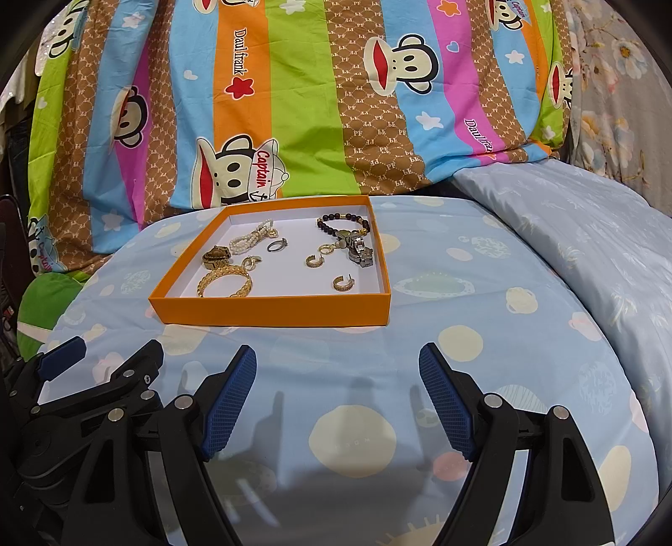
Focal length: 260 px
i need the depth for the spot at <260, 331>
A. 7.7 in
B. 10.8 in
A. 7.7 in
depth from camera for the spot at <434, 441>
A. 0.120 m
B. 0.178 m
A. 0.120 m
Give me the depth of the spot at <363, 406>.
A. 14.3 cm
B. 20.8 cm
A. 14.3 cm
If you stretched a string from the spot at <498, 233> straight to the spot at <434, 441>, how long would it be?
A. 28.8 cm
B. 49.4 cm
A. 28.8 cm
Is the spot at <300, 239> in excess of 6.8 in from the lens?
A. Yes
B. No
A. Yes
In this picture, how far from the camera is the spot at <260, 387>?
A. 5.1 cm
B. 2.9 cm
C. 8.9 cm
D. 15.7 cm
D. 15.7 cm
